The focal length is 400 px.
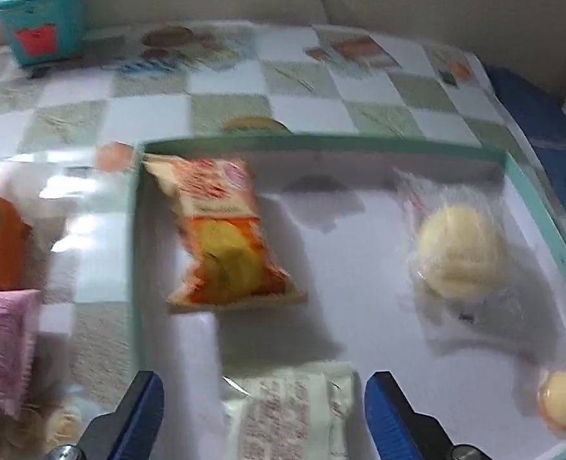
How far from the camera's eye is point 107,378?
6.71 inches

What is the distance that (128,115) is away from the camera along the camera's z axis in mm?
286

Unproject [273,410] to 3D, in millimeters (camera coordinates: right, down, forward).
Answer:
(-4, 78, 159)

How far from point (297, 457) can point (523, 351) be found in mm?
174

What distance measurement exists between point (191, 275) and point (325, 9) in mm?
387

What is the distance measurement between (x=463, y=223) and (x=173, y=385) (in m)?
0.181

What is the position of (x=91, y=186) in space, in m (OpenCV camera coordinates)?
(-0.126, -0.032, 0.239)

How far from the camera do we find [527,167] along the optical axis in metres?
0.349

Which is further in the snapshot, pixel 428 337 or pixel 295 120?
pixel 295 120

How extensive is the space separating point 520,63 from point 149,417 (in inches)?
25.96

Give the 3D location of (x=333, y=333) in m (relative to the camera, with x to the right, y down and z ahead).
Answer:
(0.027, 0.055, 0.205)

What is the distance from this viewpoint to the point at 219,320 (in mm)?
197

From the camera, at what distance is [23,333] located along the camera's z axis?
0.509 ft

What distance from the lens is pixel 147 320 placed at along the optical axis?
18.4cm

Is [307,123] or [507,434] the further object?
[307,123]

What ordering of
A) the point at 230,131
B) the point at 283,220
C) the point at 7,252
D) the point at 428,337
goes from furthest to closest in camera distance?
the point at 230,131, the point at 283,220, the point at 428,337, the point at 7,252

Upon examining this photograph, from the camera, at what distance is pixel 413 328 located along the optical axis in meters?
0.215

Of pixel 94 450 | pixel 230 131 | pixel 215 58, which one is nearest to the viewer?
pixel 94 450

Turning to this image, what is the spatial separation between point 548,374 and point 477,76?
1.197ft

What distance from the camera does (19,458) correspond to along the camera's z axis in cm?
13.5

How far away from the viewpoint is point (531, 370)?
8.33 inches

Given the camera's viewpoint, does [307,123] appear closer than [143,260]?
No

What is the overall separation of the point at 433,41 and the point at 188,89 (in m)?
0.348
